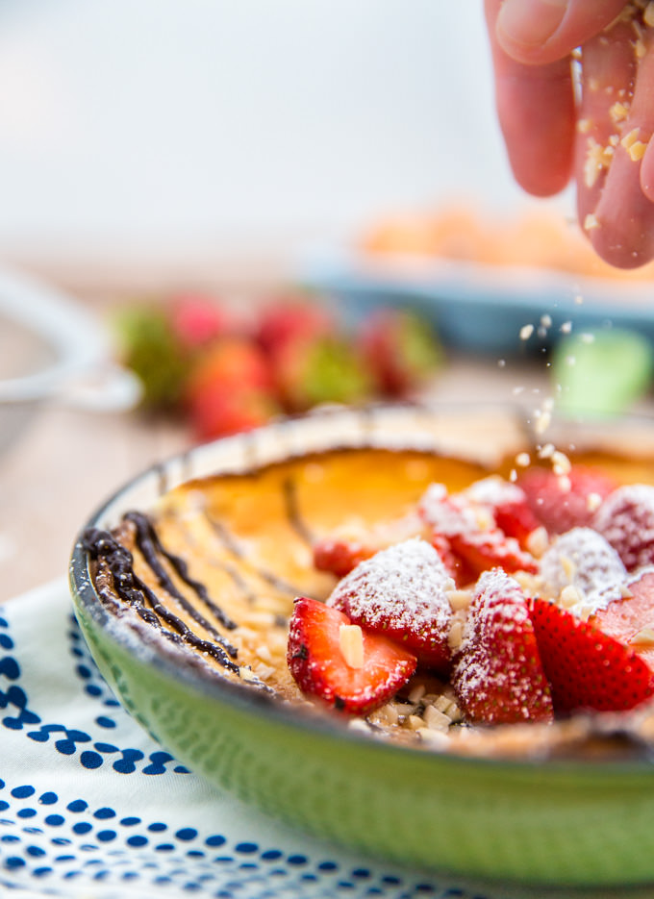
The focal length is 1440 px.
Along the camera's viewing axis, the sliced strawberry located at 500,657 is 302 mm out.
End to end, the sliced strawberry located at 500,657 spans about 32 mm.
